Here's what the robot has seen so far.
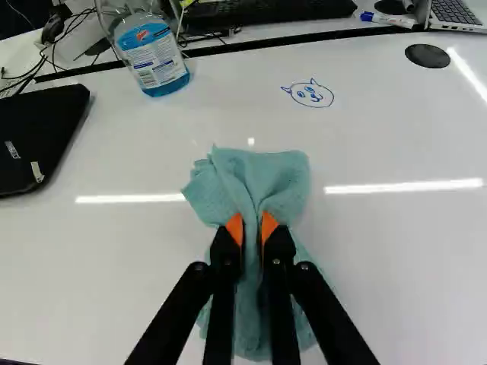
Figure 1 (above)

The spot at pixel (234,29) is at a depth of 46 cm.
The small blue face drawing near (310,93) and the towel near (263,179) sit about 28 cm from each other.
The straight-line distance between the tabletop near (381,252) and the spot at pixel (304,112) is 26 cm.
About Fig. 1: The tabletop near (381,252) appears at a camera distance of 22 cm.
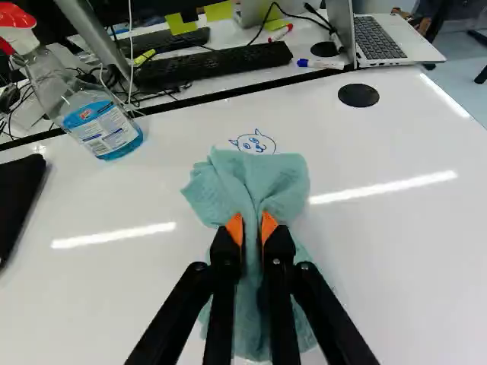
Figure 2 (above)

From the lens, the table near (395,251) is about 26 cm away.
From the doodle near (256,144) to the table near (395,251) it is 30 cm.
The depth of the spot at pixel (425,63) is 44 cm.
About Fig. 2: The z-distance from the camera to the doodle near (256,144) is 39 cm.
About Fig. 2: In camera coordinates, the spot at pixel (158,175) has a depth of 38 cm.
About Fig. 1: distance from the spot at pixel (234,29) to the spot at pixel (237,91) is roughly 22 cm
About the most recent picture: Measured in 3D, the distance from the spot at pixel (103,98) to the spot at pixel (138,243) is 28 cm.
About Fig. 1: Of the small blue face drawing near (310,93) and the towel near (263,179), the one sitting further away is the small blue face drawing.
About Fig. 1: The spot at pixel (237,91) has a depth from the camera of 38 cm.
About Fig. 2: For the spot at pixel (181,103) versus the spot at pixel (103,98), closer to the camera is the spot at pixel (103,98).
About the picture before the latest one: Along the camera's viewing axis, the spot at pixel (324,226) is 24 cm out.
